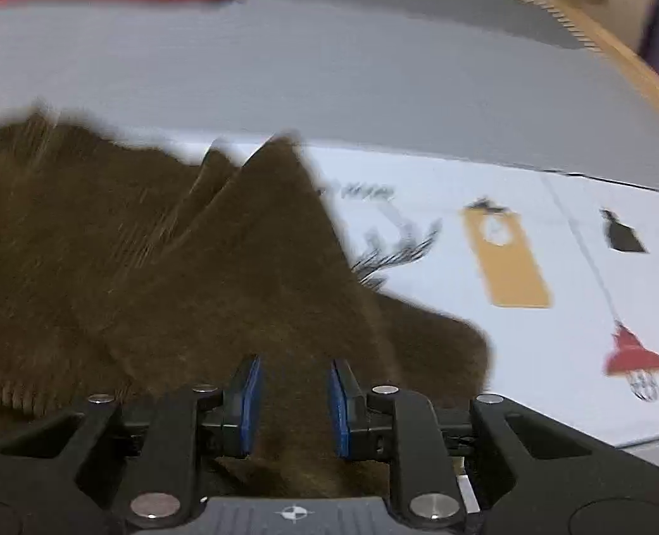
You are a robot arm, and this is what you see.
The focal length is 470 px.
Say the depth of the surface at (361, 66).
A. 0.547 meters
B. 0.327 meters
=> A
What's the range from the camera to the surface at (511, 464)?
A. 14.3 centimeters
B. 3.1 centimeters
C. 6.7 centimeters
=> C
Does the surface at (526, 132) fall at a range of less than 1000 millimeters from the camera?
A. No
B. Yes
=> B
